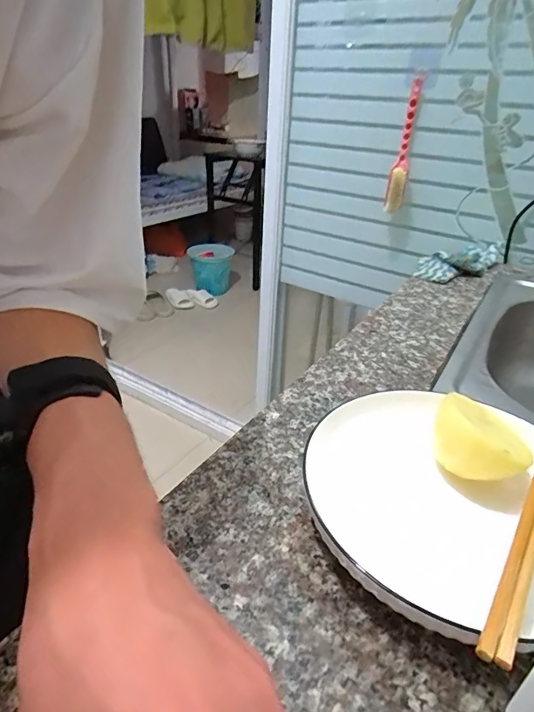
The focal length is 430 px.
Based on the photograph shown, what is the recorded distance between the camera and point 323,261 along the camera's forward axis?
0.986 metres

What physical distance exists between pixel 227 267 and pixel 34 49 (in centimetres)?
230.5

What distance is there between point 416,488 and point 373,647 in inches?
4.98

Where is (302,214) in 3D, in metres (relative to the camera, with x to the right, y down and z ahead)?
(0.079, -0.317, 0.965)

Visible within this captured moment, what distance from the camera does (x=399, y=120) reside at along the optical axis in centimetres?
75.9

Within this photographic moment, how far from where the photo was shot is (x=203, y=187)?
245.6 centimetres

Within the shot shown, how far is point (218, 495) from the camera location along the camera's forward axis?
28.8 centimetres

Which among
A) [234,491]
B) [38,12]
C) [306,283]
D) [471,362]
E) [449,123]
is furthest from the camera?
[306,283]

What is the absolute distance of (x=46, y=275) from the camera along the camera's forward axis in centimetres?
27.1

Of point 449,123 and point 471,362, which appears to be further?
point 449,123

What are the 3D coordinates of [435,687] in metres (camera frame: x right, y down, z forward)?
(0.077, 0.152, 0.197)

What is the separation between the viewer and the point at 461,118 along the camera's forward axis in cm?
71.3

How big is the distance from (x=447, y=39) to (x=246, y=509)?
759mm

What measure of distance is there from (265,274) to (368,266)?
266mm

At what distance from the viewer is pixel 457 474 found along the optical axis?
11.43 inches

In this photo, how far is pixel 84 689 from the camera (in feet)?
0.404

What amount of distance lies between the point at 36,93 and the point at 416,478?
329 millimetres

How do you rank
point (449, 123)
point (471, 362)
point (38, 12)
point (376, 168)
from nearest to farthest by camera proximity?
1. point (38, 12)
2. point (471, 362)
3. point (449, 123)
4. point (376, 168)

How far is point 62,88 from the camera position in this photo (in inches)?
8.67

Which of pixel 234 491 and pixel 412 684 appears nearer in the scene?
pixel 412 684

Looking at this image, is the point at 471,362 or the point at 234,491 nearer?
the point at 234,491

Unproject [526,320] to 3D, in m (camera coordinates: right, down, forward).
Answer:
(0.385, -0.052, 0.638)

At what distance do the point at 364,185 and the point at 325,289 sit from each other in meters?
0.255
